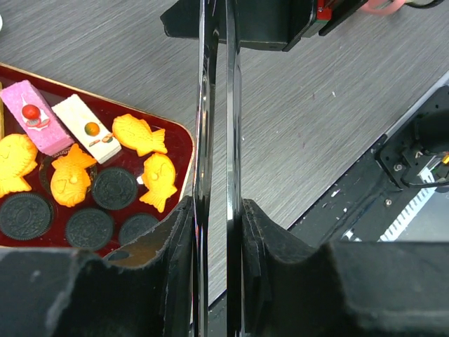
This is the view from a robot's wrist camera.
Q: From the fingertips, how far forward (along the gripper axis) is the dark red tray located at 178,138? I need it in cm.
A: 14.9 cm.
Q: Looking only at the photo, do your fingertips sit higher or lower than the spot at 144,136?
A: Lower.
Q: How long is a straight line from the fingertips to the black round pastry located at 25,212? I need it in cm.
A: 22.1 cm.
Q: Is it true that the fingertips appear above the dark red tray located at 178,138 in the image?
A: No.
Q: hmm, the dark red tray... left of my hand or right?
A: Left.
